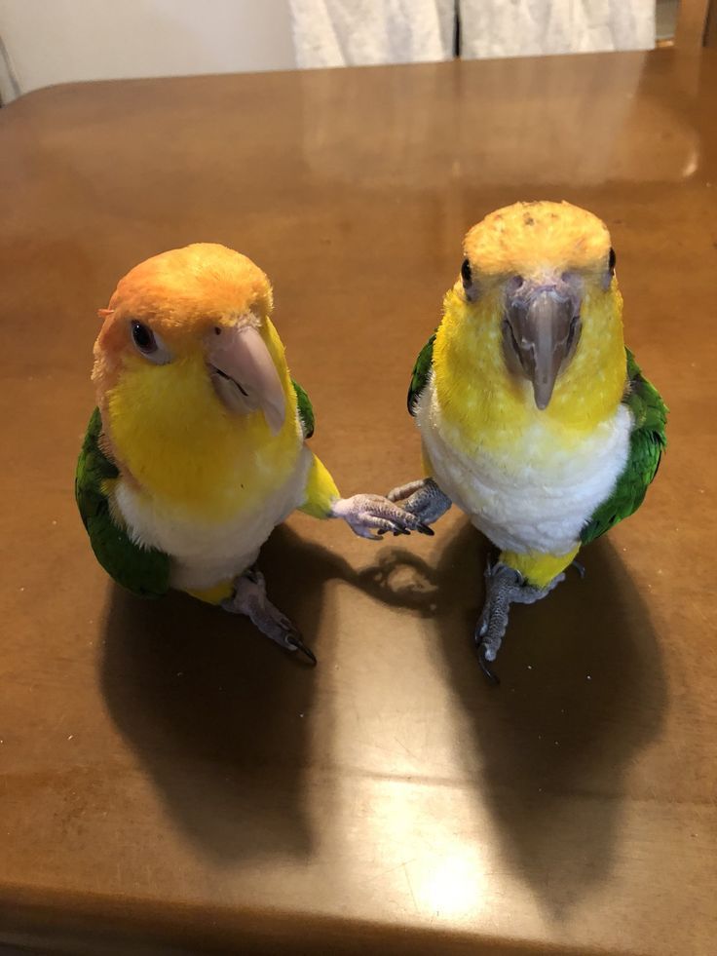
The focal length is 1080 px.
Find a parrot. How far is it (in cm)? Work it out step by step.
Location: (532, 403)
Endpoints: (497, 680), (544, 201)
Apparent size = sqrt((544 - 497)^2 + (680 - 201)^2) = 481 px
Real size: about 15.5 cm
Depth = focal length * real size / apparent size = 1080 * 15.5 / 481 = 34.8 cm
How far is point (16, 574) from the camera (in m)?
0.447
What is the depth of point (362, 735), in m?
0.391
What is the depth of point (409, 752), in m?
0.387
